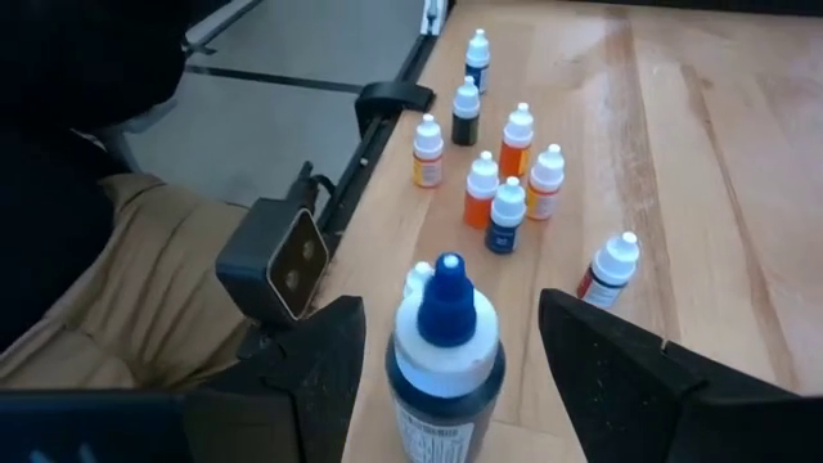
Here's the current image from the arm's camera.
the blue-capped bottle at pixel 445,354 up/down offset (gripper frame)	Down by 7 mm
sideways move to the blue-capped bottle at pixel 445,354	Left by 3 mm
